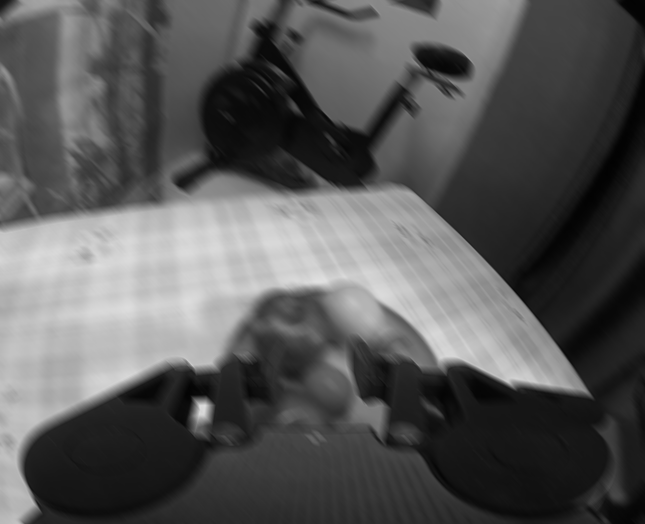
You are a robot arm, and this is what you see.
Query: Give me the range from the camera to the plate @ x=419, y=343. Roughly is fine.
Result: That's 28 cm.
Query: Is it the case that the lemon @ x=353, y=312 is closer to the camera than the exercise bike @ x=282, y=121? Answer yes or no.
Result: Yes.
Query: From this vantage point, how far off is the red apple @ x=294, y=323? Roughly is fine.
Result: Maybe 22 cm.
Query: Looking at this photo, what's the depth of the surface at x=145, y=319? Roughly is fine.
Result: That's 25 cm.
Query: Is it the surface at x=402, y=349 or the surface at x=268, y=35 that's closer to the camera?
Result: Should be the surface at x=402, y=349.
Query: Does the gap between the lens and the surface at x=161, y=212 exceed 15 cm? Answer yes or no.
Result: Yes.
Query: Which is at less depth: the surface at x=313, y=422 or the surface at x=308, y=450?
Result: The surface at x=308, y=450 is nearer the lens.
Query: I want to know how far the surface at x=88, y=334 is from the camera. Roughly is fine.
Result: Maybe 22 cm.
